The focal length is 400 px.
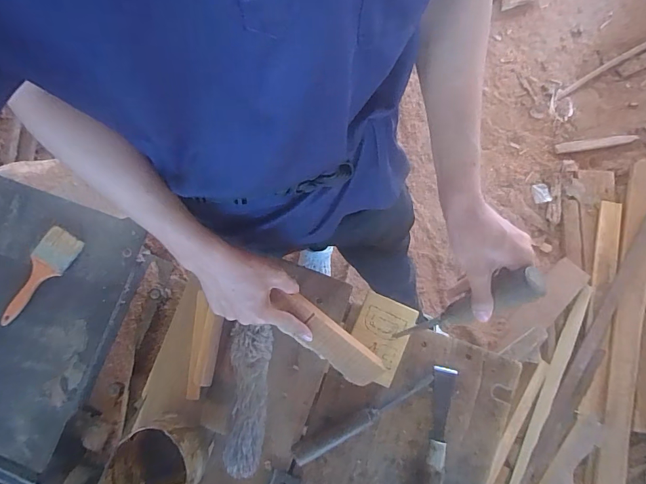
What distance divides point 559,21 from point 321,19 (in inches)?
76.45

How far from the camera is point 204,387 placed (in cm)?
59.3

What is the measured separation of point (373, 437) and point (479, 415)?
0.168 meters

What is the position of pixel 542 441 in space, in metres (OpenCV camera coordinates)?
(0.735, 0.675, 1.352)

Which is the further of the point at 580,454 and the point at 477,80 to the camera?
the point at 580,454

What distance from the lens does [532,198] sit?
1.589 m

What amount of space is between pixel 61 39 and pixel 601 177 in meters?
1.834

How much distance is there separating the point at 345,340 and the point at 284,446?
20.4 cm

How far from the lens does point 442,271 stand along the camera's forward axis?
1440mm

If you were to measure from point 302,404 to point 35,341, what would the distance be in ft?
1.589

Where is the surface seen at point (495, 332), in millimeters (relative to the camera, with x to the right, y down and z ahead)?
(590, 315, 1393)

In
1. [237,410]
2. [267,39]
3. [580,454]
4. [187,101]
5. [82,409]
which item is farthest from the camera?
[580,454]

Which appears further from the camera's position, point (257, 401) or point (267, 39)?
point (257, 401)

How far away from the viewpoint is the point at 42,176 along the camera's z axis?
115.3cm

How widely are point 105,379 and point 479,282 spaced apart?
654 millimetres

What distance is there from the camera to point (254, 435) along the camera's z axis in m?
0.561

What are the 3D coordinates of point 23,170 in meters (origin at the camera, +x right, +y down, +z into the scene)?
(-0.872, -0.204, 1.122)

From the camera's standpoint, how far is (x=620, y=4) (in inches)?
70.03

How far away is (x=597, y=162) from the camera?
1638 millimetres

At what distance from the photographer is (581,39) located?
1759mm

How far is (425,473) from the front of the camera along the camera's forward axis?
0.583 m

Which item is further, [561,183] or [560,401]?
[561,183]

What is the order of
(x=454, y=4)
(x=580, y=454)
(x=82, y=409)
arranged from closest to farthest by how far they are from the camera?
(x=454, y=4)
(x=82, y=409)
(x=580, y=454)
